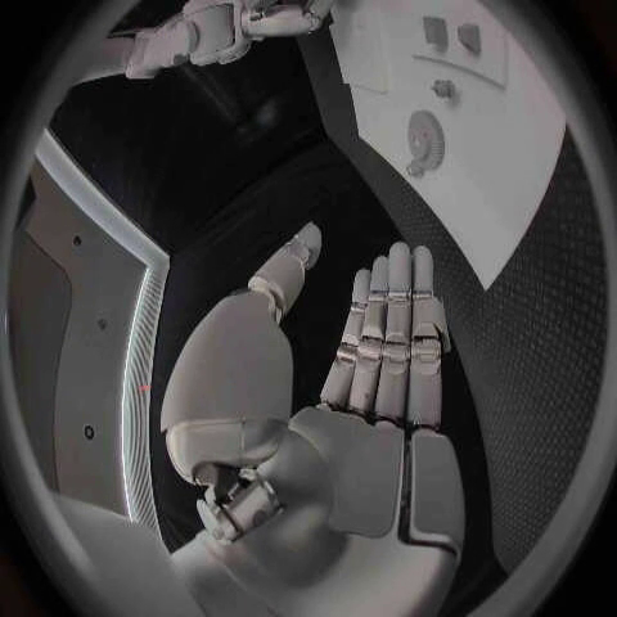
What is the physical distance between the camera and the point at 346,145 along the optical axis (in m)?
0.438

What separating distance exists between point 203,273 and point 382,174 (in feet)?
3.145

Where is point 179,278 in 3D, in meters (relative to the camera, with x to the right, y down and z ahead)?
(-0.869, -0.165, 0.975)

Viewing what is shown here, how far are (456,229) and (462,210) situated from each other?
0.024 metres

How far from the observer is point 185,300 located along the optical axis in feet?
2.894

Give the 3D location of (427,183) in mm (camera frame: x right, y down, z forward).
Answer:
(151, -132, 179)

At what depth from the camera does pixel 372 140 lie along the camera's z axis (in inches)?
10.97

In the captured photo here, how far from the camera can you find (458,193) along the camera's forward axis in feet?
0.439

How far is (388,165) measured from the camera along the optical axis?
0.262 m

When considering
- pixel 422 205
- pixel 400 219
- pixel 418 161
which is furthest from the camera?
pixel 400 219

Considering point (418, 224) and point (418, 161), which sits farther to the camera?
point (418, 224)

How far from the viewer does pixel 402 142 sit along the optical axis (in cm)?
18.9

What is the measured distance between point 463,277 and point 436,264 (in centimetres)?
6.1

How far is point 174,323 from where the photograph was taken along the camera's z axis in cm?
86.3

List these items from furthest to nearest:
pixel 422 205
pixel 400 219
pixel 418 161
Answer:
pixel 400 219 → pixel 422 205 → pixel 418 161

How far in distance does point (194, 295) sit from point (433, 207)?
105.6 cm

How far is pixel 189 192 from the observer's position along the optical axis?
0.851 meters

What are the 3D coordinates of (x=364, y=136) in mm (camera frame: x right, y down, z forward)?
(115, -297, 303)

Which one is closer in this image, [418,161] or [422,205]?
[418,161]

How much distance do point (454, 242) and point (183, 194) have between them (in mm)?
1286

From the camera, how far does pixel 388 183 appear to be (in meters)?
0.293

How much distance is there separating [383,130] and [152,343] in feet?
4.603
